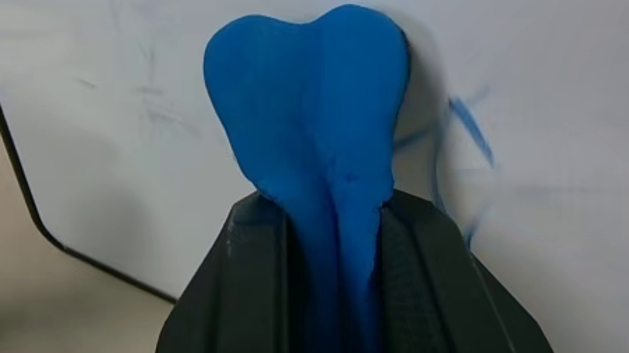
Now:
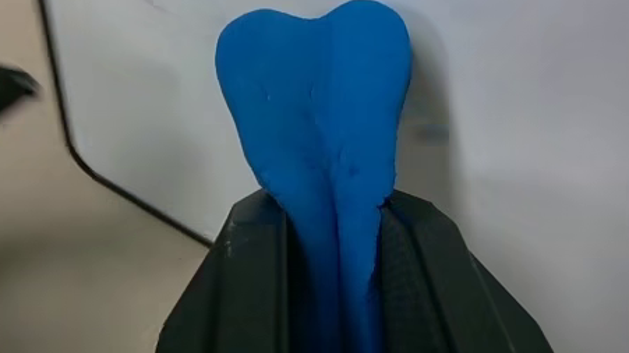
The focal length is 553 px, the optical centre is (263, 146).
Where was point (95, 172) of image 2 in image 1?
[63, 244]
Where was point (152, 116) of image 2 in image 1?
[103, 182]
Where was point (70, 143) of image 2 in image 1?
[38, 218]
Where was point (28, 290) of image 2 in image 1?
out of view
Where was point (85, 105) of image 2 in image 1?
[44, 180]
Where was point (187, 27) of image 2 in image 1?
[116, 96]
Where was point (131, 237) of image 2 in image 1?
[103, 302]
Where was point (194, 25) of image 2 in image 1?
[121, 94]
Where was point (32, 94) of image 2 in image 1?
out of view
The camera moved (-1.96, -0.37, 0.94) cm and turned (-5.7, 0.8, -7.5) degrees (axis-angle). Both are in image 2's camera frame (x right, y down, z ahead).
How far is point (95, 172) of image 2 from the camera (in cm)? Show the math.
In image 1: (63, 244)
Lens distortion: small
Corrected for the turn = (63, 244) rotated by (5.7, -0.8, 7.5) degrees = (49, 161)
Disparity in x = 49 − 95 = -46 px
Pixels from centre = 49 − 263 = -214 px
Depth = (focal length × move right − pixels from centre × move ahead) / disparity = (553 × (-1.96) − (-214) × 0.94) / (-46) = (-1083.88 − (-201.16)) / (-46) = -882.72 / (-46) = 19.2 cm
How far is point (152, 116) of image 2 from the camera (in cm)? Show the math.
In image 1: (103, 182)
Lens distortion: small
Corrected for the turn = (103, 182) rotated by (5.7, -0.8, 7.5) degrees = (95, 105)
Disparity in x = 95 − 152 = -57 px
Pixels from centre = 95 − 263 = -168 px
Depth = (focal length × move right − pixels from centre × move ahead) / disparity = (553 × (-1.96) − (-168) × 0.94) / (-57) = (-1083.88 − (-157.92)) / (-57) = -925.96 / (-57) = 16.2 cm
